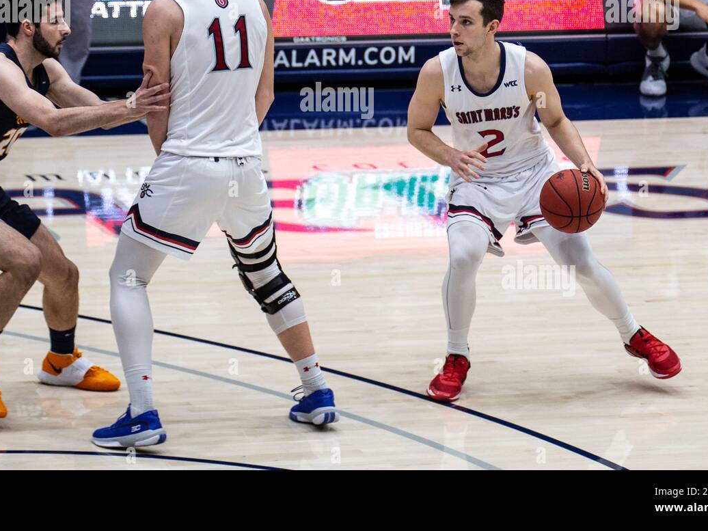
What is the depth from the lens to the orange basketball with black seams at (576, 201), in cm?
496.1
